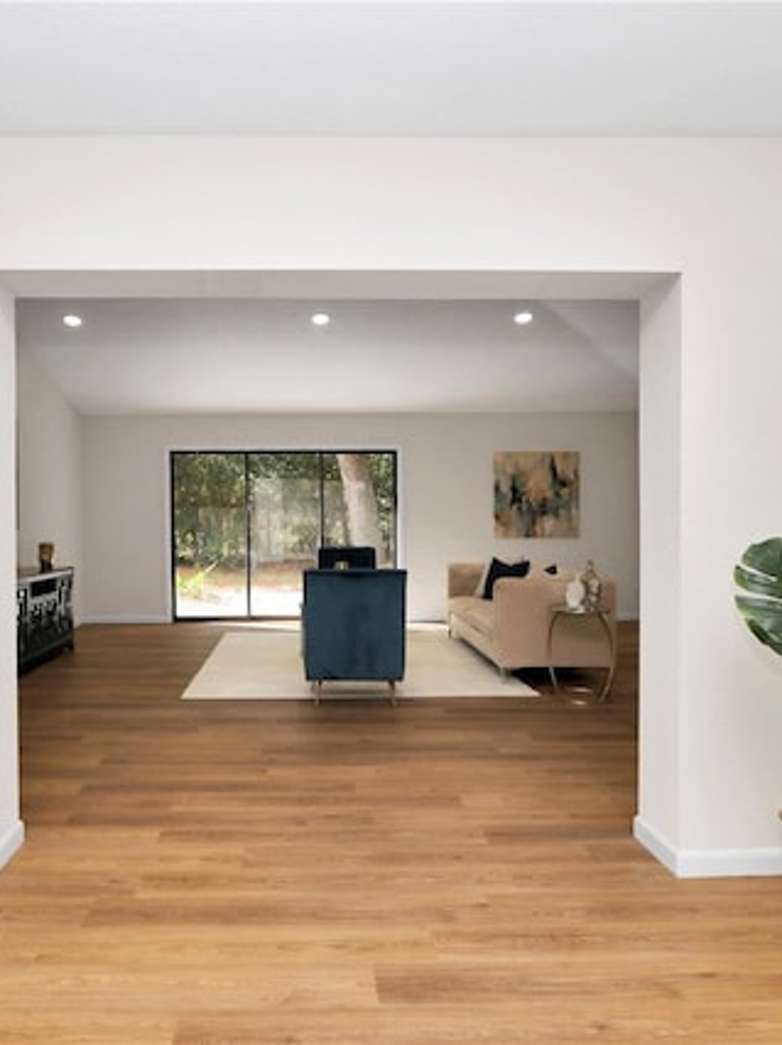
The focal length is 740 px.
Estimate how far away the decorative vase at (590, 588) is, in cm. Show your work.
Edge pixels: (591, 560), (592, 611)
Actual size ≈ 35.3 cm
Size in the image = √((592 − 591)² + (611 − 560)²) = 51 px
Distance from the camera = focal length × actual size / size in the image = 740 × 35.3 / 51 = 512.2 cm
